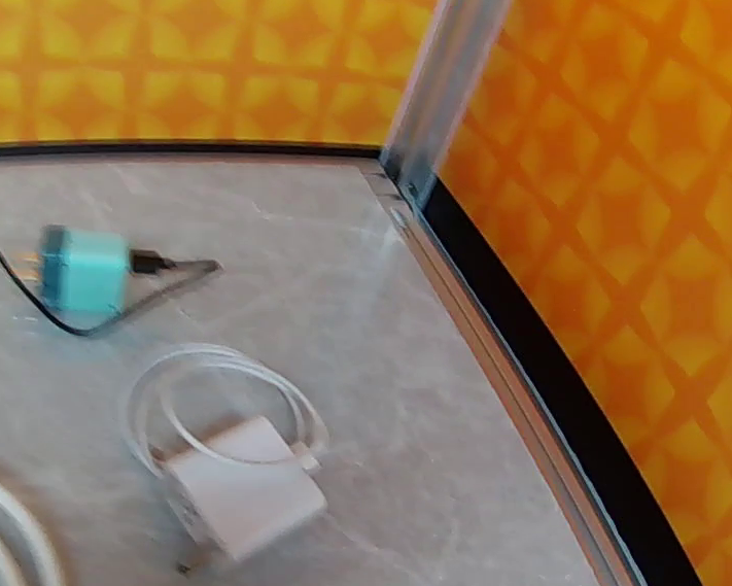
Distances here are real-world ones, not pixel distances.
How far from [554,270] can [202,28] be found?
296mm

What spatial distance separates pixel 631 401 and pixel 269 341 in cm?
22.9

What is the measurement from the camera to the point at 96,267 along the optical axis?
0.319m

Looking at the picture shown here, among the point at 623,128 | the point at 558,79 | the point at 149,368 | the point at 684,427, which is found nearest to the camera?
the point at 149,368

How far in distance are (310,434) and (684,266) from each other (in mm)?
235

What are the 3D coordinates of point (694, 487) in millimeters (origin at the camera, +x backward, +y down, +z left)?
(-363, 111, -199)

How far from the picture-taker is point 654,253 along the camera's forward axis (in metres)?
0.395

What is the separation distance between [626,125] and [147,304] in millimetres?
308

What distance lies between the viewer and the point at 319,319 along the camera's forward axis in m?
0.395

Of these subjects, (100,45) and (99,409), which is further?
(100,45)

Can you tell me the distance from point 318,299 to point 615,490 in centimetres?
22.3

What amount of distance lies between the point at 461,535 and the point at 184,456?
140 mm

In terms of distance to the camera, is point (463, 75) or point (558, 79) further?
point (463, 75)

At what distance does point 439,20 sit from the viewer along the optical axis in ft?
1.677

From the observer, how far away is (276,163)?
502 millimetres

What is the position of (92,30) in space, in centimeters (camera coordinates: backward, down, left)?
(-41.3, -18.0, 17.8)

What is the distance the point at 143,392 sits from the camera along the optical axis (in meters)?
0.318

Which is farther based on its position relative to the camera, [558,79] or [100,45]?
[558,79]

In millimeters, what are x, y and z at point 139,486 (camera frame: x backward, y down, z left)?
(-282, 84, 97)

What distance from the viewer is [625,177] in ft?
1.346

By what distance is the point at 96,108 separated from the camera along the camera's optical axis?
45.3 centimetres

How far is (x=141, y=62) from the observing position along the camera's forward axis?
44.5 centimetres

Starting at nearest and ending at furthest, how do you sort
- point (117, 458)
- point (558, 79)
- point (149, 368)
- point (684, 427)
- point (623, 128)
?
point (117, 458), point (149, 368), point (684, 427), point (623, 128), point (558, 79)
